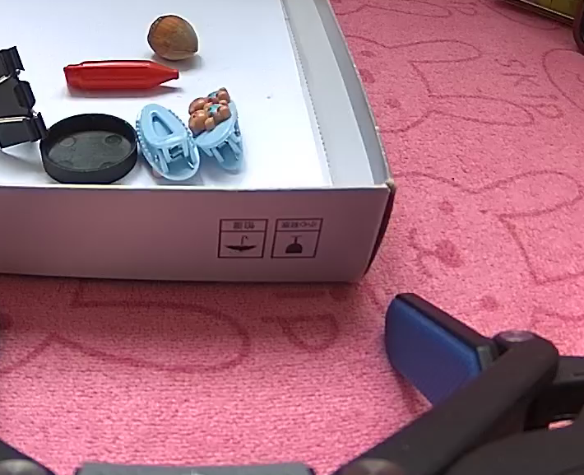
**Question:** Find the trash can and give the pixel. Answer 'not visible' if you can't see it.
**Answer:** not visible

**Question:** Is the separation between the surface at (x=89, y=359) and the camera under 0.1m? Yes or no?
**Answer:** No

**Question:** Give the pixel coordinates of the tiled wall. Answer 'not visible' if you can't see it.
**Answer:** not visible

